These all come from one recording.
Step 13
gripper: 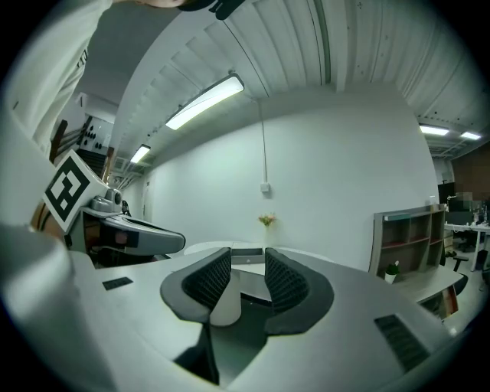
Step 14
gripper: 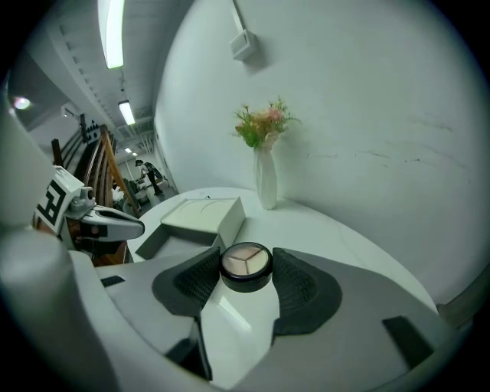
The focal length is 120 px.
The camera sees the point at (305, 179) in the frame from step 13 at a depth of 99.5 centimeters.
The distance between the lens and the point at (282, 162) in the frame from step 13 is 111.4 centimeters.
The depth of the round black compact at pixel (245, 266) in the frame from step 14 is 8.9 centimeters.
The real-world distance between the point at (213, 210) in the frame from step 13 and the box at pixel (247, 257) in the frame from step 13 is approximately 90.8 centimeters.
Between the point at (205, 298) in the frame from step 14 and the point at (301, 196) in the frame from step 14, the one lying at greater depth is the point at (301, 196) in the frame from step 14.
